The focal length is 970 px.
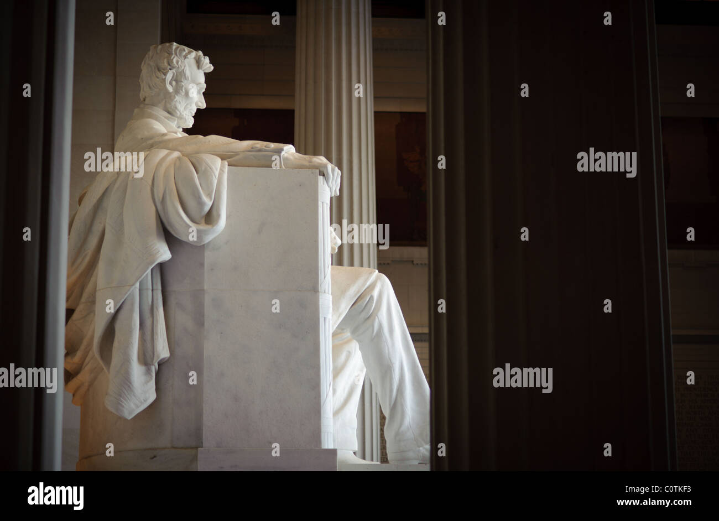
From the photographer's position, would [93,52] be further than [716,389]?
No

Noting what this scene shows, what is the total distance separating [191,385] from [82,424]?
798mm

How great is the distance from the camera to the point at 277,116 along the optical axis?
55.7 ft

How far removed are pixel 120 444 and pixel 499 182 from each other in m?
2.70

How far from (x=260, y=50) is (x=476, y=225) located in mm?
13914

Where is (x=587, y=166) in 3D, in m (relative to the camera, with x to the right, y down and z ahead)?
(0.79, -0.33, 3.37)

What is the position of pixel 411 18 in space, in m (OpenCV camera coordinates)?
(0.89, -4.14, 16.67)

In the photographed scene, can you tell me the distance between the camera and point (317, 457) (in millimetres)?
5020

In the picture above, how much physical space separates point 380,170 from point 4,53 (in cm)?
1457

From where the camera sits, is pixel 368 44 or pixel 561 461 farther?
pixel 368 44

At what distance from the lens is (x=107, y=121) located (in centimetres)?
1082

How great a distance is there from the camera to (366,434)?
10555mm

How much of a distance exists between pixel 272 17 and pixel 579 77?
1334cm

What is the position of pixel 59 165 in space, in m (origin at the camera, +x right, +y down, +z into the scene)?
(-0.95, -0.30, 3.09)

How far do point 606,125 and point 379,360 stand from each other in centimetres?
332

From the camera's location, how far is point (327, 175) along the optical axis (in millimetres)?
5496

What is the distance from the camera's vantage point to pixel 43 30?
10.1 ft

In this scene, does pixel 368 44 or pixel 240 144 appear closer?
pixel 240 144

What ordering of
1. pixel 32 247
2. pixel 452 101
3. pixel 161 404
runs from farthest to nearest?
1. pixel 161 404
2. pixel 452 101
3. pixel 32 247

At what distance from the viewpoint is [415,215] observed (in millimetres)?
17344

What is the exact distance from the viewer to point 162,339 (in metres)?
5.08

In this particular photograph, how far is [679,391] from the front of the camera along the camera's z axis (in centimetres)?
1619

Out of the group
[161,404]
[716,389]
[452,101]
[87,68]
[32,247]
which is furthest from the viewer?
[716,389]
